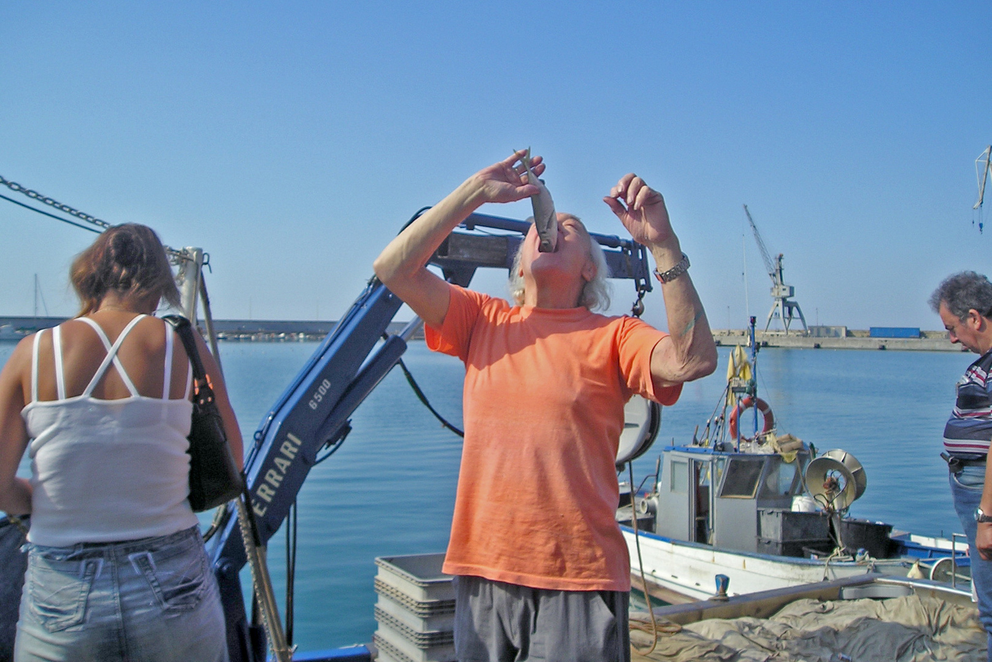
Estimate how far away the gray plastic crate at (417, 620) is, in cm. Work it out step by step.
Opposite edges: (375, 604), (453, 620)
Physical size ≈ 34.6 cm
Apparent size = √((453 − 375)² + (620 − 604)²) = 80 px
Focal length ≈ 780 px
Depth = focal length × physical size ÷ apparent size = 780 × 34.6 ÷ 80 = 337.4 cm
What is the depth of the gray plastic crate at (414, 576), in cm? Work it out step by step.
Opposite edges: (381, 579), (451, 576)
Physical size ≈ 32.4 cm
Apparent size = √((451 − 381)² + (579 − 576)²) = 70 px
Depth = focal length × physical size ÷ apparent size = 780 × 32.4 ÷ 70 = 361.0 cm
